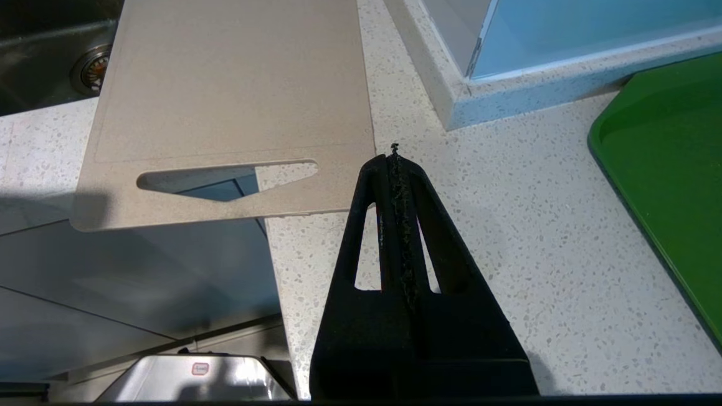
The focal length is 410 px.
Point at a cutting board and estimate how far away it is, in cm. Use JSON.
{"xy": [236, 88], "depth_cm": 37.1}
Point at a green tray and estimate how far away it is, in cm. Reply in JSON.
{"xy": [671, 129], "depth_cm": 35.1}
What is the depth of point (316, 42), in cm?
39.1
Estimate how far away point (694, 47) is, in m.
0.341
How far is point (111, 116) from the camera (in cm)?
36.1
